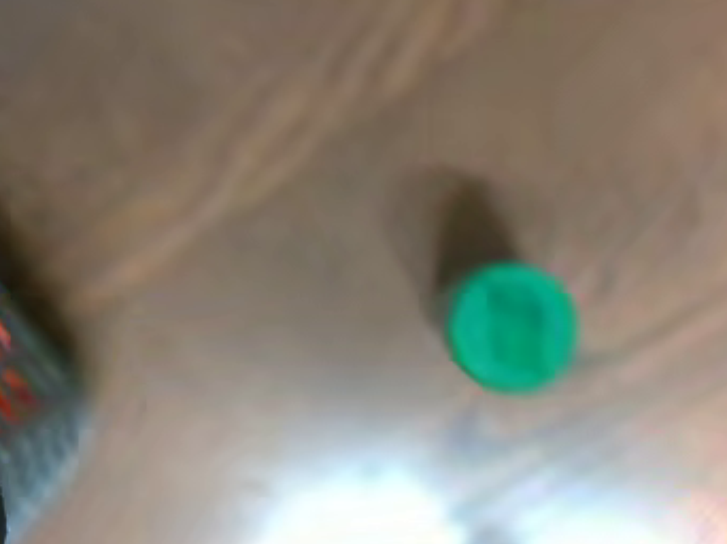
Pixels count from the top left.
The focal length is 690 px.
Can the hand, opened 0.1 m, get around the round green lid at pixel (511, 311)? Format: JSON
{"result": true}
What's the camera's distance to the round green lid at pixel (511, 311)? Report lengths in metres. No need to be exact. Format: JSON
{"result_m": 0.34}
